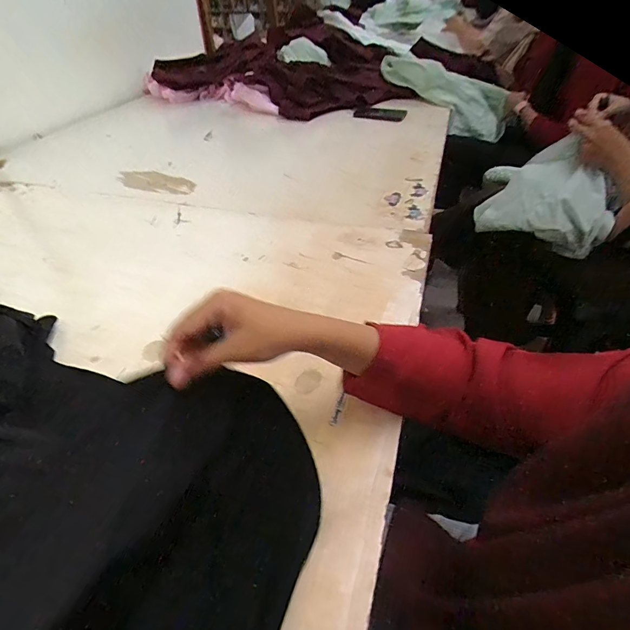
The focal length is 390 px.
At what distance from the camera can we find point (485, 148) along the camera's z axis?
3.923 ft

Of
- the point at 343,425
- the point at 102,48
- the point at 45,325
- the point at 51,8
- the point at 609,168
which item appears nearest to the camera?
the point at 343,425

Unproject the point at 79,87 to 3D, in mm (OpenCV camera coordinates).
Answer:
(-801, -773, 1323)

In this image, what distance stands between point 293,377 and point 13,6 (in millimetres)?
1479

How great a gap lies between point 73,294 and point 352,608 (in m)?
0.60

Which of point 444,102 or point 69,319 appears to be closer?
point 69,319

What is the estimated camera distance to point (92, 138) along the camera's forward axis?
1.15m

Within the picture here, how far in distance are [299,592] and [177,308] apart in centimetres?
42.4

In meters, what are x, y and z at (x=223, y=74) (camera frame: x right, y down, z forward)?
(-0.329, -0.862, 1.399)

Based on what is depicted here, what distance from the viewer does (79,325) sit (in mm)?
570

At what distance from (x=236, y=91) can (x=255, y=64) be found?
151mm

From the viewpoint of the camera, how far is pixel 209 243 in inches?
28.44

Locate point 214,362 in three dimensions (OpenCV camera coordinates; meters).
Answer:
(-0.078, 0.037, 0.302)

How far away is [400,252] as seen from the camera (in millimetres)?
672

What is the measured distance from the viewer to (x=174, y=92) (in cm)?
143.5

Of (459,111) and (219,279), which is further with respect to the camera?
(459,111)

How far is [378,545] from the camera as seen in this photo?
0.34m

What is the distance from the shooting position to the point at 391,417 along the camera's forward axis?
425mm

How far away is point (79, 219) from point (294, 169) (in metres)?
0.48

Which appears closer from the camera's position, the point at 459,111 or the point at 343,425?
the point at 343,425

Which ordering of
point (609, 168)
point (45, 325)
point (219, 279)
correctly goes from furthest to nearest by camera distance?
point (609, 168) → point (219, 279) → point (45, 325)

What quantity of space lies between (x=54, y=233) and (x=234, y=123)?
77.8 centimetres

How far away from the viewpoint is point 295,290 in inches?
23.92
